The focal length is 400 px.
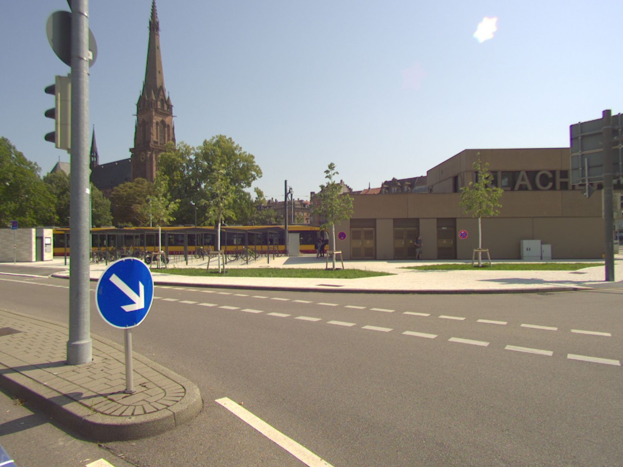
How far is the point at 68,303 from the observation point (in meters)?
9.19

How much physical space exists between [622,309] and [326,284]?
25.1ft

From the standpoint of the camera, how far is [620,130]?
1528cm

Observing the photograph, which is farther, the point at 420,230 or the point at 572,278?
the point at 420,230

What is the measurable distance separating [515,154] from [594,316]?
23.3 metres

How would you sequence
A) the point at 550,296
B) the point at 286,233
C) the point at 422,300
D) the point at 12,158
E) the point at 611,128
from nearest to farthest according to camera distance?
the point at 422,300 < the point at 550,296 < the point at 611,128 < the point at 286,233 < the point at 12,158

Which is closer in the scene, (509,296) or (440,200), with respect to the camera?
(509,296)

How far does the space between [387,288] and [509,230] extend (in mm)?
19856

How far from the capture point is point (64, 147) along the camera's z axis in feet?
14.5

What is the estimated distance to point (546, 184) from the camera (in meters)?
28.4

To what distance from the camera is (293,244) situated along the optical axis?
36463mm

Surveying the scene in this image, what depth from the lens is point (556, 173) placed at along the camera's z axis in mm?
28346

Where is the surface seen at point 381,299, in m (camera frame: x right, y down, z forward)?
(1.79, 1.63, 10.33)

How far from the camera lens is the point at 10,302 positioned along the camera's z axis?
9.26 metres

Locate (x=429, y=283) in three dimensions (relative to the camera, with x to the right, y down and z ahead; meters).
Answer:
(4.01, 1.66, 13.83)

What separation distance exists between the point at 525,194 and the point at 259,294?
23.9 meters

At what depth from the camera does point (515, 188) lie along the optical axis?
2824 centimetres

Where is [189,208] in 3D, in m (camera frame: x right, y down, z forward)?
(-22.22, -4.40, 71.41)

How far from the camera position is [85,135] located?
13.8ft

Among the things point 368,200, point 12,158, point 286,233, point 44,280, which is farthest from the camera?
point 12,158

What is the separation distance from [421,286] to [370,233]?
15.6 m

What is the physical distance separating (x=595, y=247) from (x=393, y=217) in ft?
45.3

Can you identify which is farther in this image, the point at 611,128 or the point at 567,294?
the point at 611,128
